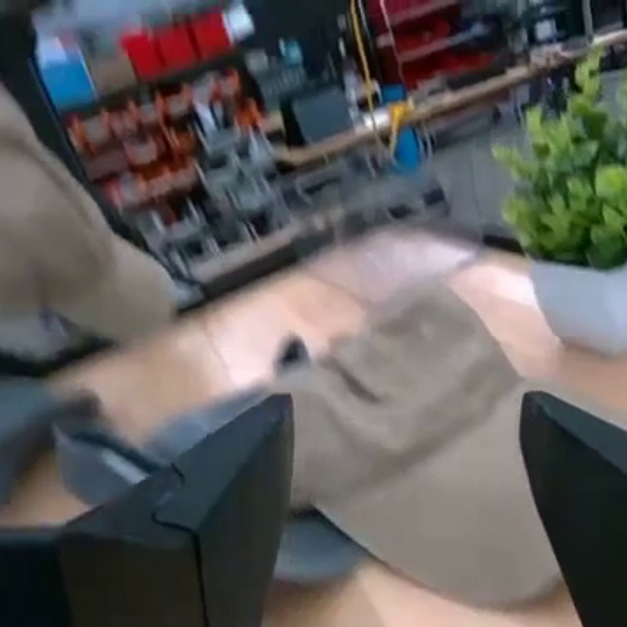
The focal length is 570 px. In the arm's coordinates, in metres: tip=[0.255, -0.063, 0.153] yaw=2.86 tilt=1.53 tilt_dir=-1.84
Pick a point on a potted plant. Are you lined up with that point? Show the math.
Potted plant: at (605, 186)
Where the gripper would land, going straight down: below the image
Gap right in the image ≈ 0.123 m
Gap up in the image ≈ 0.218 m
Image right, in the arm's axes = (cos(yaw), sin(yaw)) = (cos(2.86), sin(2.86)) = (-0.961, 0.278)
Image up, in the arm's axes = (-sin(yaw), cos(yaw)) = (-0.278, -0.961)
Move = gap right * image right + gap up * image up = 0.123 * (-0.961, 0.278) + 0.218 * (-0.278, -0.961) = (-0.179, -0.175) m
Goal = tip + move = (0.255, -0.063) + (-0.179, -0.175) = (0.076, -0.238) m
Distance to move = sqrt((-0.179)^2 + (-0.175)^2) = 0.250 m
Lined up (within 0.02 m)? 0.250 >= 0.02, so no
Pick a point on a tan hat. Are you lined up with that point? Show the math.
Tan hat: at (407, 461)
Where the gripper would land, going straight down: below the image
Gap right in the image ≈ -0.022 m
Gap up in the image ≈ 0.136 m
Image right, in the arm's axes = (cos(yaw), sin(yaw)) = (cos(2.86), sin(2.86)) = (-0.961, 0.278)
Image up, in the arm's axes = (-sin(yaw), cos(yaw)) = (-0.278, -0.961)
Move = gap right * image right + gap up * image up = -0.022 * (-0.961, 0.278) + 0.136 * (-0.278, -0.961) = (-0.017, -0.137) m
Goal = tip + move = (0.255, -0.063) + (-0.017, -0.137) = (0.238, -0.200) m
Distance to move = sqrt((-0.017)^2 + (-0.137)^2) = 0.138 m
Lined up (within 0.02 m)? 0.138 >= 0.02, so no
